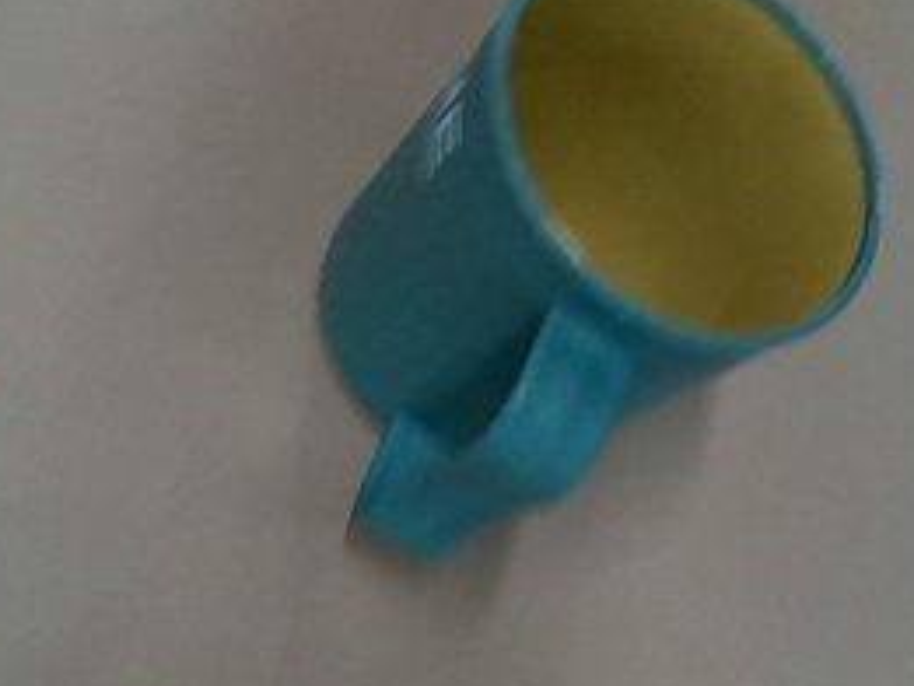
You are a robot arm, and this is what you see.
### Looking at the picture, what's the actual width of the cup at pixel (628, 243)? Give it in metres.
approx. 0.064 metres

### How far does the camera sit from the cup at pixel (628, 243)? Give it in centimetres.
approx. 27.9 centimetres

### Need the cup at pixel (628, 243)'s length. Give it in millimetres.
approx. 115 millimetres

